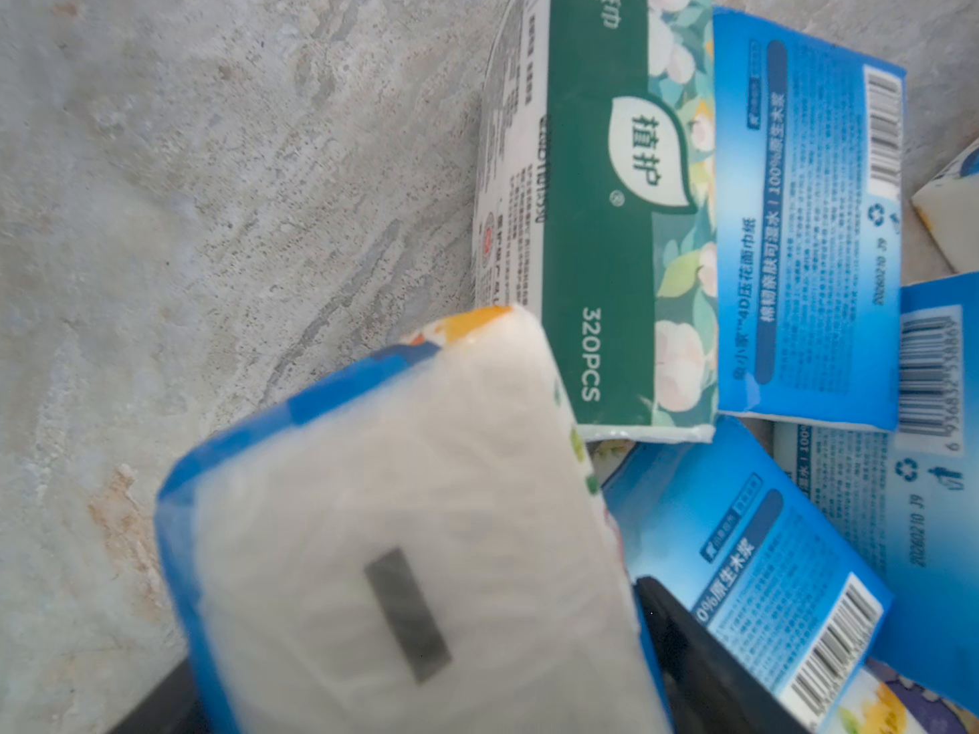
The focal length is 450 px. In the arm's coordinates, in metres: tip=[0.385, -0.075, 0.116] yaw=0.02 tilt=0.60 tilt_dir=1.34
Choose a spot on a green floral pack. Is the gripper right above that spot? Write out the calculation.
Green floral pack: at (598, 119)
Where the gripper would land: (423, 492)
Error right in the picture: about 0.038 m
Error up in the picture: about 0.107 m
Picture right, in the arm's axes = (cos(yaw), sin(yaw)) = (cos(0.02), sin(0.02)) = (1.000, 0.020)
Picture up, in the arm's axes = (-sin(yaw), cos(yaw)) = (-0.020, 1.000)
Move = error right * picture right + error up * picture up = 0.038 * (1.000, 0.020) + 0.107 * (-0.020, 1.000) = (0.036, 0.108) m
New position = tip + move = (0.385, -0.075) + (0.036, 0.108) = (0.421, 0.033) m
Length of the move = sqrt(0.036^2 + 0.108^2) = 0.114 m
Lined up (within 0.02 m)? 0.114 >= 0.02, so no
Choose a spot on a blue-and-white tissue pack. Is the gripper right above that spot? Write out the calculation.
Blue-and-white tissue pack: at (972, 504)
Where the gripper would land: (423, 492)
Error right in the picture: about 0.166 m
Error up in the picture: about 0.007 m, after correcting for the viewing angle (in raw pixels, the point is below the landing spot)
Picture right, in the arm's axes = (cos(yaw), sin(yaw)) = (cos(0.02), sin(0.02)) = (1.000, 0.020)
Picture up, in the arm's axes = (-sin(yaw), cos(yaw)) = (-0.020, 1.000)
Move = error right * picture right + error up * picture up = 0.166 * (1.000, 0.020) + 0.007 * (-0.020, 1.000) = (0.166, 0.010) m
New position = tip + move = (0.385, -0.075) + (0.166, 0.010) = (0.551, -0.065) m
Length of the move = sqrt(0.166^2 + 0.010^2) = 0.166 m
Lined up (within 0.02 m)? 0.166 >= 0.02, so no
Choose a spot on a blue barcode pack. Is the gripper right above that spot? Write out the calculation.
Blue barcode pack: at (807, 100)
Where the gripper would land: (423, 492)
Error right in the picture: about 0.126 m
Error up in the picture: about 0.134 m
Picture right, in the arm's axes = (cos(yaw), sin(yaw)) = (cos(0.02), sin(0.02)) = (1.000, 0.020)
Picture up, in the arm's axes = (-sin(yaw), cos(yaw)) = (-0.020, 1.000)
Move = error right * picture right + error up * picture up = 0.126 * (1.000, 0.020) + 0.134 * (-0.020, 1.000) = (0.123, 0.137) m
New position = tip + move = (0.385, -0.075) + (0.123, 0.137) = (0.508, 0.062) m
Length of the move = sqrt(0.123^2 + 0.137^2) = 0.184 m
Lined up (within 0.02 m)? 0.184 >= 0.02, so no
